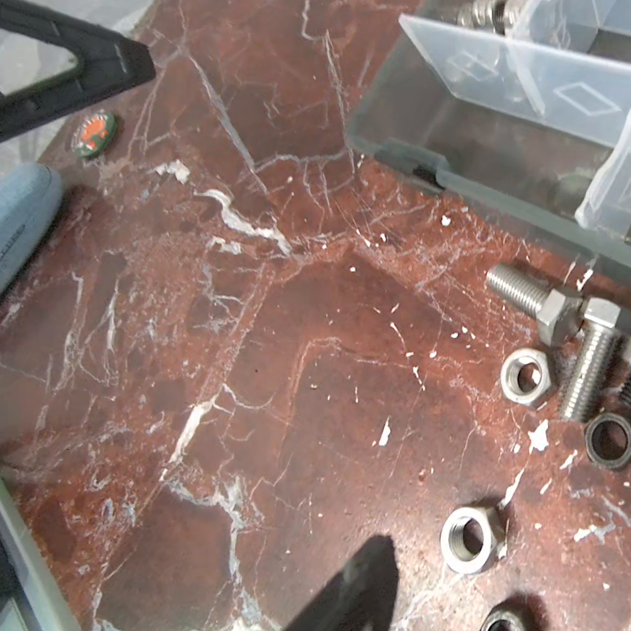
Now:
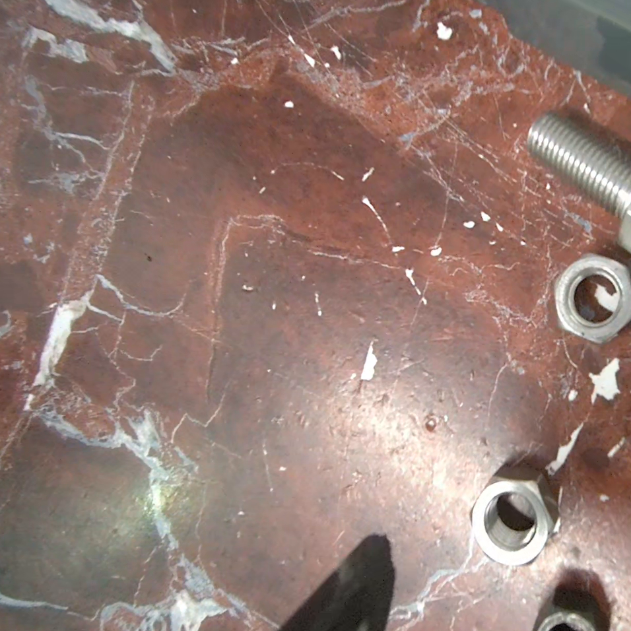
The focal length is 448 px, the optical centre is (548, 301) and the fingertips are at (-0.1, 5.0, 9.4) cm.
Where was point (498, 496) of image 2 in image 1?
[461, 523]
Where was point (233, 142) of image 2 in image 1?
[317, 294]
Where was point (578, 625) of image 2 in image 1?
[511, 622]
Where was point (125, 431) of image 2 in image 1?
[221, 493]
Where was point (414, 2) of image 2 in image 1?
[430, 205]
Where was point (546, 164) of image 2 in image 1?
[499, 294]
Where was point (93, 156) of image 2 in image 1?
[233, 308]
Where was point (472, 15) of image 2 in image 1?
[463, 210]
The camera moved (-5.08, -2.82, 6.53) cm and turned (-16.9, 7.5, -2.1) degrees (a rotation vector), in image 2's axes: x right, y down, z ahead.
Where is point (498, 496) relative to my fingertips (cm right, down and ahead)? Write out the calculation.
Match in image 1: (461, 523)
Lens distortion: small
Corrected for the turn = (461, 523) rotated by (16.9, -7.5, 2.1) degrees = (404, 376)
Shift in y = 376 − 496 = -120 px
Pixels from centre = 376 − 301 = 75 px
Depth = (focal length × move down − pixels from centre × move ahead) ÷ shift = (448 × (-2.82) − 75 × 6.53) ÷ (-120) = (-1263.36 − 489.75) ÷ (-120) = -1753.11 ÷ (-120) = 14.6 cm
Right of the camera ≈ -1.6 cm
Down from the camera ≈ 5.9 cm
From the fingertips = (right, down, depth) − fingertips = (-1.6, 5.9, 14.6) − (-0.1, 5.0, 9.4) = (-1.5, 0.9, 5.2) cm
Would closing now pinch that exact spot? no
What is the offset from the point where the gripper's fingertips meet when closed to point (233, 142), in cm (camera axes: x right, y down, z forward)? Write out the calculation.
Match in image 1: (317, 294)
Lens distortion: small
Corrected for the turn = (317, 294) rotated by (16.9, -7.5, 2.1) degrees = (224, 139)
Shift in x = 224 − 233 = -9 px, too small to triangulate
Depth ≈ 17.3 cm
Right of the camera ≈ -12.2 cm
Down from the camera ≈ -5.8 cm
From the fingertips = (right, down, depth) − fingertips = (-12.2, -5.8, 17.3) − (-0.1, 5.0, 9.4) = (-12.1, -10.8, 7.9) cm
Would closing now pinch that exact spot? no
